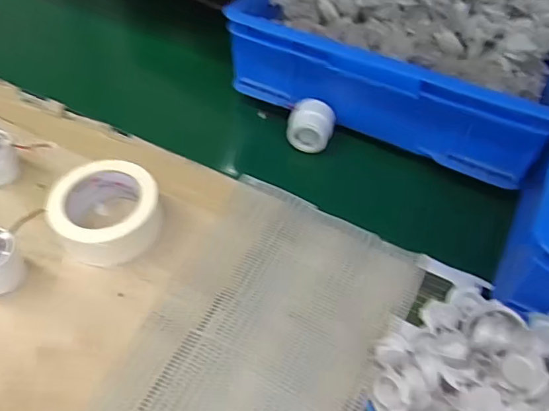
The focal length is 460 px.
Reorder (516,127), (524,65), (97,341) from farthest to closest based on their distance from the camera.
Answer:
(524,65) > (516,127) > (97,341)

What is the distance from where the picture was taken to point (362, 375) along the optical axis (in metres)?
0.426

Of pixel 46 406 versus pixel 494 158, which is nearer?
pixel 46 406

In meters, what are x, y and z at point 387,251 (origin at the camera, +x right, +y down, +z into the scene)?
(0.124, 0.051, 0.507)

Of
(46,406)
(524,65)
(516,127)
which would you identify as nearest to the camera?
(46,406)

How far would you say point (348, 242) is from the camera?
514 millimetres

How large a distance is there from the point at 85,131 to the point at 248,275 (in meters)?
0.292

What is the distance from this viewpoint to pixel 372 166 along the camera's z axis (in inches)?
25.00

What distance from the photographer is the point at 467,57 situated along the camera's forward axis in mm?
604

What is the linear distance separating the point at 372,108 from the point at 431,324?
283mm

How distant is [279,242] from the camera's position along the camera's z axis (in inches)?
20.18

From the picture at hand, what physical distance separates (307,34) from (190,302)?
0.354 metres

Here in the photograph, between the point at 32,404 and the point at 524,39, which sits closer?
the point at 32,404

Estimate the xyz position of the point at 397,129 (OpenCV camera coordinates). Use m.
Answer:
(0.159, -0.098, 0.593)

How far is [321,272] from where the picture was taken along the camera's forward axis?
492mm

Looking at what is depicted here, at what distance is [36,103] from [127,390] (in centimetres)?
42.9

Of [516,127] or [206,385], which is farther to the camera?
[516,127]

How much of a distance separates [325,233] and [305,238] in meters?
0.024

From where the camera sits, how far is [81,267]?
48.8cm

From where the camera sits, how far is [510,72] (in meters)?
0.565

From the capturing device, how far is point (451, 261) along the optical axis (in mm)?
542

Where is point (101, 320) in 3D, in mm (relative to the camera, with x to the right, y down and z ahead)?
(-170, 114, 453)

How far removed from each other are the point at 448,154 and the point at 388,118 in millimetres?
87
